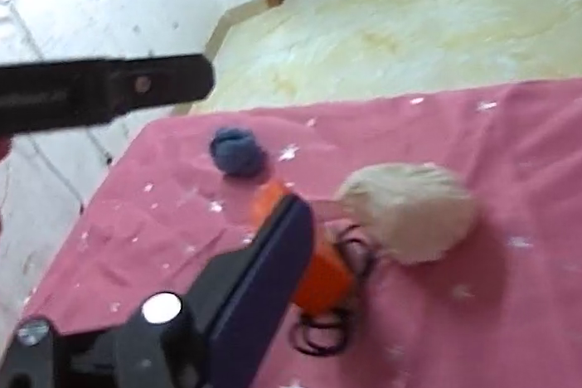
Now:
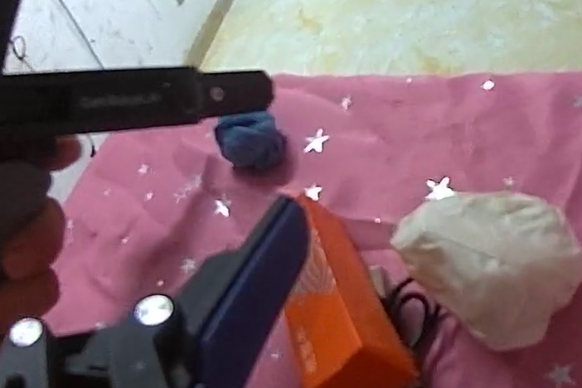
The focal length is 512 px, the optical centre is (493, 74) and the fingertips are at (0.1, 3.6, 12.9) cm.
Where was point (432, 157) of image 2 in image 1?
[375, 154]
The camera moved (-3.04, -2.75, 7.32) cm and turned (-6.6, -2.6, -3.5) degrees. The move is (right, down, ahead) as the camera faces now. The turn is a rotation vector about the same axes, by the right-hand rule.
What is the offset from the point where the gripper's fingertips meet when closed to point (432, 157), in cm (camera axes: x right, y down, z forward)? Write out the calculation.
Match in image 1: (375, 154)
Lens distortion: small
Corrected for the turn = (375, 154) rotated by (6.6, 2.6, 3.5) degrees = (398, 87)
Disparity in y = 87 - 157 = -70 px
Pixels from centre = 87 - 74 = 13 px
Depth = (focal length · move down - pixels from centre · move ahead) / disparity = (512 · (-2.75) - 13 · 7.32) / (-70) = (-1408 - 95.16) / (-70) = -1503.16 / (-70) = 21.5 cm
Right of the camera = (x - centre x) · depth / focal length = (432 - 493) · 21.5 / 512 = -2.6 cm
Down from the camera = (y - centre y) · depth / focal length = (157 - 74) · 21.5 / 512 = 3.5 cm
Offset = (right, down, depth) - fingertips = (-2.6, 3.5, 21.5) - (0.1, 3.6, 12.9) = (-2.7, -0.1, 8.6) cm
If I closed now, would that point be between the fingertips? no
